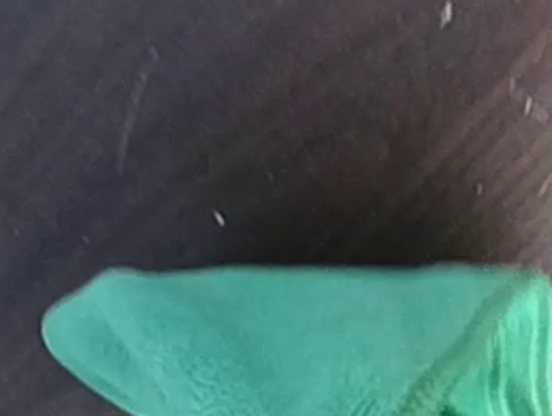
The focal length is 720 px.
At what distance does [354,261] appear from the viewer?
273 millimetres

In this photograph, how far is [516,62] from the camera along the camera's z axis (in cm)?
24.3

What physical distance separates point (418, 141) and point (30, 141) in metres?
0.188

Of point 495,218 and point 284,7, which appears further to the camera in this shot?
point 284,7

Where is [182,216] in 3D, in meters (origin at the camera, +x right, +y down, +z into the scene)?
(-0.040, 0.004, 0.303)

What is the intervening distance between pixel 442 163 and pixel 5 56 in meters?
0.222

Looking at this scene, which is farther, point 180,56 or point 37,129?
point 37,129

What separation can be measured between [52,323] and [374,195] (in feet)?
0.520

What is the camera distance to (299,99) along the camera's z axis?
27.8 centimetres

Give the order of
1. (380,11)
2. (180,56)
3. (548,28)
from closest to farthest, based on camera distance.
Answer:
(548,28)
(380,11)
(180,56)

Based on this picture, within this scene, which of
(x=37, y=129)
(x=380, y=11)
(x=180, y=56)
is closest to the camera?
(x=380, y=11)

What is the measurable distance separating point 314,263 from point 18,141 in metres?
0.163

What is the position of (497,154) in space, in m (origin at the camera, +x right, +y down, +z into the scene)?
(0.080, -0.019, 0.249)

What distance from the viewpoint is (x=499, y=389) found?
0.663 feet

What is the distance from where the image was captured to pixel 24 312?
13.56 inches

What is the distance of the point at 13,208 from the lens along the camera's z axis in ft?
1.123

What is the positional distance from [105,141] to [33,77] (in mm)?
56

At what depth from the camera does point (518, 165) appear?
0.808 feet

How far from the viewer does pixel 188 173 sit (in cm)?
30.0

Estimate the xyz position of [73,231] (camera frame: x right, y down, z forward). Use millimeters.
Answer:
(-95, 11, 328)

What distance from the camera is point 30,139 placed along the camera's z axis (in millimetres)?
335

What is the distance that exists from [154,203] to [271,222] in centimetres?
5.6

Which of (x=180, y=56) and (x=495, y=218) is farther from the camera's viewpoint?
(x=180, y=56)
